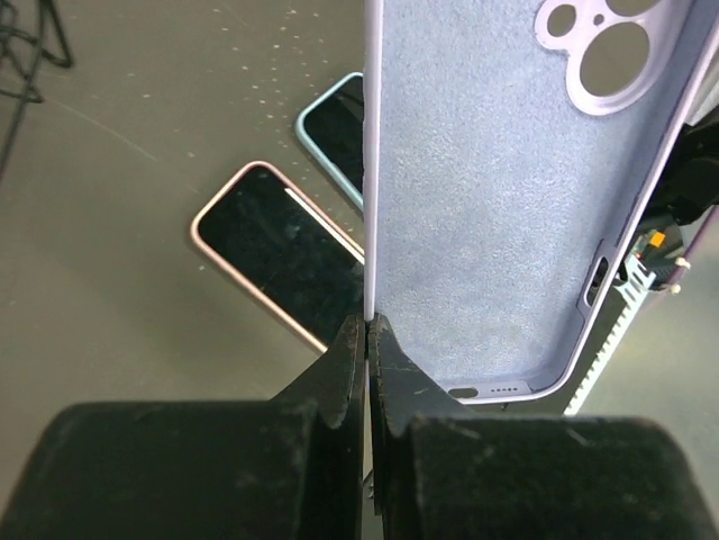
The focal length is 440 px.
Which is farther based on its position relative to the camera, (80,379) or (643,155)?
(80,379)

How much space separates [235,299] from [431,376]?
0.180 m

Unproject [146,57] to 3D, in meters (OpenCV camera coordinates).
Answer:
(-0.149, -0.145, 0.297)

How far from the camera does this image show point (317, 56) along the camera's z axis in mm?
340

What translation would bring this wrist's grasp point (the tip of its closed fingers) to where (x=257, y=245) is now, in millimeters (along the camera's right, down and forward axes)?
(-75, -36, 152)

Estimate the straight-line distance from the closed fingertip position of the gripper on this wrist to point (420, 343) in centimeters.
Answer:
2.1

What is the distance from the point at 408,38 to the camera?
100 millimetres

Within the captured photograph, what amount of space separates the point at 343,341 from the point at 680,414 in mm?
478

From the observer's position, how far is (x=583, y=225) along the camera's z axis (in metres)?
0.131

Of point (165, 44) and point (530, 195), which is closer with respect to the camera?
point (530, 195)

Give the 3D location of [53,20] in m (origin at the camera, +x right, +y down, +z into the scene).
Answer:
(-0.200, -0.160, 0.279)

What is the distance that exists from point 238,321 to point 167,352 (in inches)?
1.93

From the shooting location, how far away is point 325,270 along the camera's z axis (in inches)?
12.50

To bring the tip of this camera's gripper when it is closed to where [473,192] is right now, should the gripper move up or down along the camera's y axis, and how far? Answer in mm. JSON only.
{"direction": "up", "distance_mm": 41}

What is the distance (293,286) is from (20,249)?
0.167 meters

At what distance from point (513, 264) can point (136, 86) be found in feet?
0.924

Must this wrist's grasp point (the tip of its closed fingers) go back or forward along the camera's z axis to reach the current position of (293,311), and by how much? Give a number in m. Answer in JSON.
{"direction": "forward", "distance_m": 0.158}

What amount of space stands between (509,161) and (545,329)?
6.8cm

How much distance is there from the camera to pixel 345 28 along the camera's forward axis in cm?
35.0

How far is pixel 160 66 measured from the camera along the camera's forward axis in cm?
29.9

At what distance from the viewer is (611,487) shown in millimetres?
30

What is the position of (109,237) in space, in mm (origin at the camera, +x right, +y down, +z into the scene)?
(-165, -21, 281)

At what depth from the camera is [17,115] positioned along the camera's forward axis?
0.880 feet

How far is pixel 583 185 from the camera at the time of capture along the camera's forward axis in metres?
0.123

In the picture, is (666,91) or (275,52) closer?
(666,91)

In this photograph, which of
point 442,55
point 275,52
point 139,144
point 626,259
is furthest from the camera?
point 626,259

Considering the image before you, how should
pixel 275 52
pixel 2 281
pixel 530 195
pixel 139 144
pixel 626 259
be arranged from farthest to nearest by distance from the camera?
1. pixel 626 259
2. pixel 275 52
3. pixel 139 144
4. pixel 2 281
5. pixel 530 195
